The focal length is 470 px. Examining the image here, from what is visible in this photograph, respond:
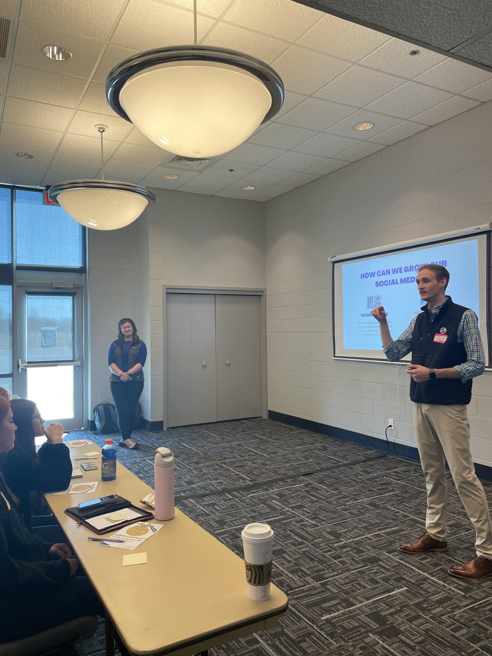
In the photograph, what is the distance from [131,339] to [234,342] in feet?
5.76

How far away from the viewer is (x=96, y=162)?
5328 millimetres

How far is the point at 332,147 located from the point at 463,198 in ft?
4.95

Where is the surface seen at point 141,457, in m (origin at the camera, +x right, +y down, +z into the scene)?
(-1.12, 1.38, 5.02)

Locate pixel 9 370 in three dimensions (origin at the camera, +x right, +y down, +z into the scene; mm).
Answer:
(-3048, 553, 6078)

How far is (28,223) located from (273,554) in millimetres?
5358

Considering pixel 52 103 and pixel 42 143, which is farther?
pixel 42 143

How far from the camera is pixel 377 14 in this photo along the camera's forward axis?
155 cm

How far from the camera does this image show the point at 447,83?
368cm

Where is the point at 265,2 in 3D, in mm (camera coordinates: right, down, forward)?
(117, -1920, 2781)

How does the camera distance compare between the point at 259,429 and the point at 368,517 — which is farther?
the point at 259,429

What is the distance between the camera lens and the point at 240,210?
693 cm

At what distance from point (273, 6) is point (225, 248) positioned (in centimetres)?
409

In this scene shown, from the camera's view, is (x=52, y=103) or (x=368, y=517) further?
(x=52, y=103)

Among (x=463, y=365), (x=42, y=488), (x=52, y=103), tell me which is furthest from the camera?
(x=52, y=103)

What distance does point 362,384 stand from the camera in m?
5.31

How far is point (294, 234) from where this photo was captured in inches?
254

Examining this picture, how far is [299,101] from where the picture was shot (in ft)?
13.1

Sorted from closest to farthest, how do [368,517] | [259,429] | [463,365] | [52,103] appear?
[463,365] < [368,517] < [52,103] < [259,429]

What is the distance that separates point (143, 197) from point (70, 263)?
3.21 m

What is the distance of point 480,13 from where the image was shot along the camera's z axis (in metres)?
1.51

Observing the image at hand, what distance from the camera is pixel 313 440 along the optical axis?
18.6 ft

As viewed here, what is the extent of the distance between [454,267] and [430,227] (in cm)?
51
